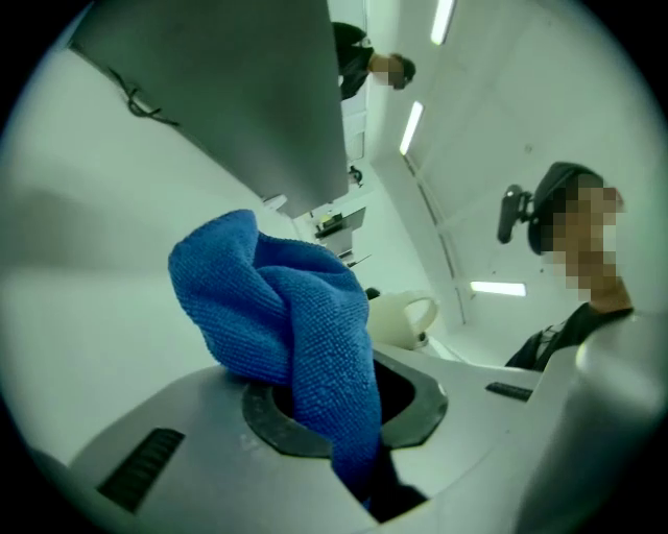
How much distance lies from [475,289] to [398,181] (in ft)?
9.459

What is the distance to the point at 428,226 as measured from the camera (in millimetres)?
3418

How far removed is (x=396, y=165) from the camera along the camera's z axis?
3.399 metres

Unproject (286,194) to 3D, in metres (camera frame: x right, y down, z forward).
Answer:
(-0.135, -0.191, 0.390)

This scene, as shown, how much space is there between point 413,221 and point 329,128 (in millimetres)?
3739

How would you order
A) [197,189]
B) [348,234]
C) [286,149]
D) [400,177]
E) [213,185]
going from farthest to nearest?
[400,177]
[348,234]
[286,149]
[213,185]
[197,189]

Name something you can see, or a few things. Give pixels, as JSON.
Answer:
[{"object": "soft cloth", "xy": [282, 313]}]

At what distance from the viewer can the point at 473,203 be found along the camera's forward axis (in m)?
2.045

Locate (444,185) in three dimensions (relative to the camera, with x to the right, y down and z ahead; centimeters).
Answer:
(215.5, -162.1, 259.5)

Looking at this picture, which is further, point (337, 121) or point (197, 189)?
point (337, 121)

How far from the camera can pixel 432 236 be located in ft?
11.218

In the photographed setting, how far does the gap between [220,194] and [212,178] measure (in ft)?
0.102

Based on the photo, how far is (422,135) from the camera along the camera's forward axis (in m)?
2.380

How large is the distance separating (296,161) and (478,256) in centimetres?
353.7

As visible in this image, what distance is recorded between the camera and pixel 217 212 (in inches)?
8.08

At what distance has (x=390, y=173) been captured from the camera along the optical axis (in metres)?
3.398

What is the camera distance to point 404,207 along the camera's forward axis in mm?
3403

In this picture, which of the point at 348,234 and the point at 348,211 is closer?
the point at 348,234
